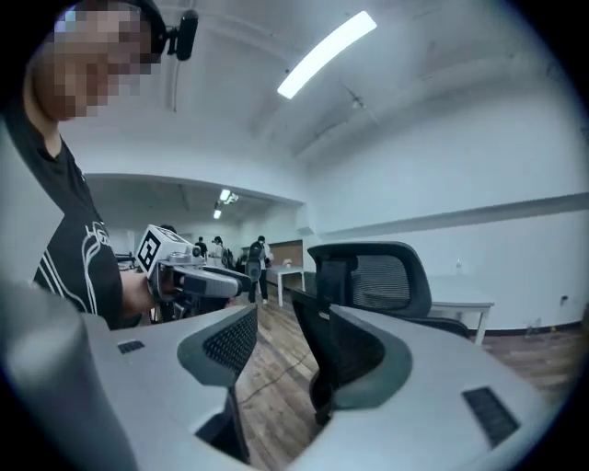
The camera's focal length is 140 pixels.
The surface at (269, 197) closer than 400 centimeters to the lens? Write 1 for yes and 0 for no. 1
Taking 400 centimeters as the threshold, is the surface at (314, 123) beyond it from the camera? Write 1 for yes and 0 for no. 0
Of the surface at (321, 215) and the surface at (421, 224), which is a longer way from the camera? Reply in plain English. That's the surface at (321, 215).
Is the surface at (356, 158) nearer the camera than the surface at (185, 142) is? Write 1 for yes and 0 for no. 0
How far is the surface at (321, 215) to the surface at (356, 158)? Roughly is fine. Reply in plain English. About 117 centimeters.
